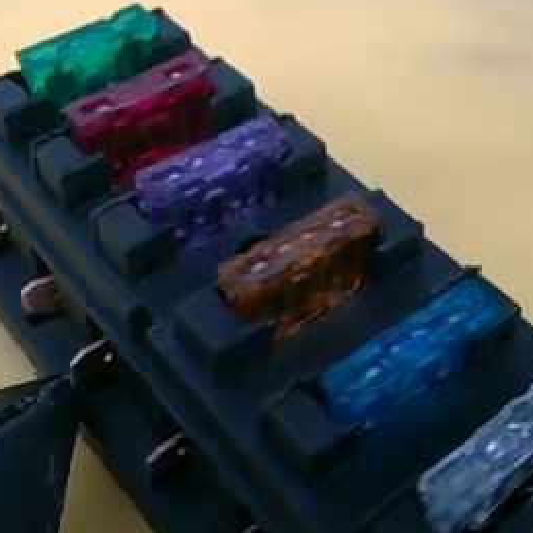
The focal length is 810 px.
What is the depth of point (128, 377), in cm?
10.6
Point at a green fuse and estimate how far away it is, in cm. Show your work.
Position in the image: (99, 52)
Edges: (28, 83), (157, 30)
Span in pixels = √((157 - 28)² + (83 - 30)²) = 139 px
True span ≈ 2.2 cm
Distance from the camera = focal length · true span / span in pixels = 810 · 2.2 / 139 = 12.8 cm
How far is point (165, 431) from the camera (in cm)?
10.2
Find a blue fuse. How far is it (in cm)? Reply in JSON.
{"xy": [414, 354], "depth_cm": 9.2}
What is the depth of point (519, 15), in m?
0.194
